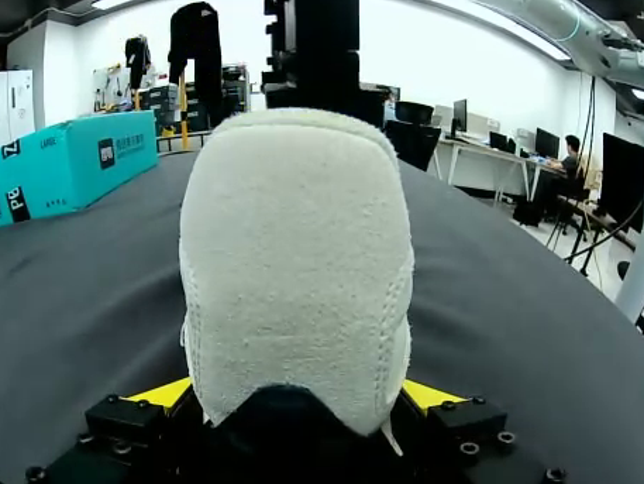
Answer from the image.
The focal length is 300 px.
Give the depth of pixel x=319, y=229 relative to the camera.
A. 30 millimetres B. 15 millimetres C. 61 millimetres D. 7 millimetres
C
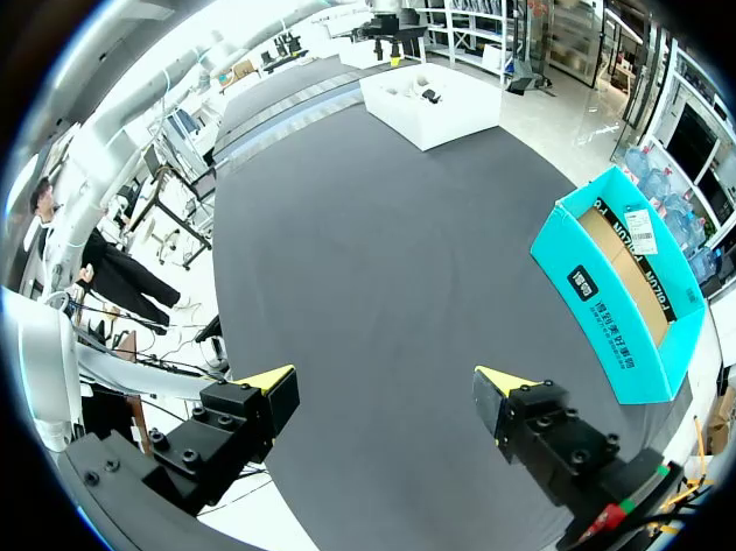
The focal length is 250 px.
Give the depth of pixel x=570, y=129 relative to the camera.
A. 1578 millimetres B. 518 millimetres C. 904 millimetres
A
